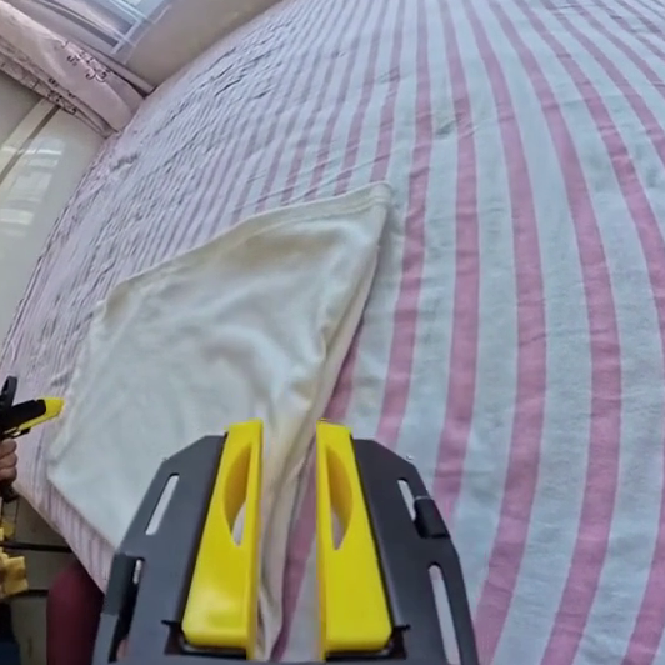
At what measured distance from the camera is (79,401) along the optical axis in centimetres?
54.9

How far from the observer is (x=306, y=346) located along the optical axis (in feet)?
0.910

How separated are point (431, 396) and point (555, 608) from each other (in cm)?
14.9

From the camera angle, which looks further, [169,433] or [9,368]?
[9,368]

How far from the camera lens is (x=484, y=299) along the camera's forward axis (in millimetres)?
238

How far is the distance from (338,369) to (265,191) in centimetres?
32.2

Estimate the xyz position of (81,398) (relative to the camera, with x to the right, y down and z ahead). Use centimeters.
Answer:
(-47.3, 10.0, 54.9)

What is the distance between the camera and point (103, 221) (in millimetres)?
1114

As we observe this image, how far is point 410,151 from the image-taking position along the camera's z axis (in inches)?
13.78

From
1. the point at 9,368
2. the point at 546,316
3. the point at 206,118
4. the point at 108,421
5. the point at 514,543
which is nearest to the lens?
the point at 514,543

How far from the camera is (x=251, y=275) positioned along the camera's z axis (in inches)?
14.66

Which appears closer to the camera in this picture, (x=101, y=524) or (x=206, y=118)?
(x=101, y=524)

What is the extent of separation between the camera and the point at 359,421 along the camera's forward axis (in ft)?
0.799

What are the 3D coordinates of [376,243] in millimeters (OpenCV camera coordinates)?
(37, -75, 294)

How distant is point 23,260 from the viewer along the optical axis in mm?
1668

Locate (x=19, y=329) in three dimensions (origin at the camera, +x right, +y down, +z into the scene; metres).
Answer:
(-1.646, -0.133, 1.422)

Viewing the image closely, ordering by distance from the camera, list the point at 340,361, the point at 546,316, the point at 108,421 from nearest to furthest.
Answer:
the point at 546,316 → the point at 340,361 → the point at 108,421

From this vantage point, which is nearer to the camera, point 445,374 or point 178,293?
point 445,374

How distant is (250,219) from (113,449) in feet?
1.153

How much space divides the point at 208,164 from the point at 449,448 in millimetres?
709

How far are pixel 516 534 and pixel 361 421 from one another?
127mm

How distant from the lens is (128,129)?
1.829 metres

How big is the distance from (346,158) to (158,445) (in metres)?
0.398
